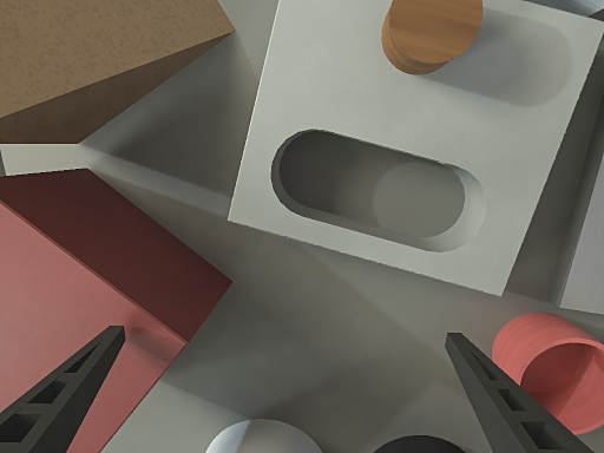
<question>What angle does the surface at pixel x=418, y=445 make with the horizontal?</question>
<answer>approx. 90°</answer>
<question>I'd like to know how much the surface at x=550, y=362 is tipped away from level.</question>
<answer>approx. 0°</answer>
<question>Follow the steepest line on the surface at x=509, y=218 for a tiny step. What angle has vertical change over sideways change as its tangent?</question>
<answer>approx. 0°</answer>
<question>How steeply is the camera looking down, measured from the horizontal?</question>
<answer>approx. 78°</answer>
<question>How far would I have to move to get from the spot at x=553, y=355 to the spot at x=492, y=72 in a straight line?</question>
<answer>approx. 121 millimetres</answer>
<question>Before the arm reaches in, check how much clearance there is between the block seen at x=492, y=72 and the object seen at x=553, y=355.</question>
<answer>approx. 23 millimetres</answer>
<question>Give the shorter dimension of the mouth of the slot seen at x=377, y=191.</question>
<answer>approx. 32 millimetres</answer>
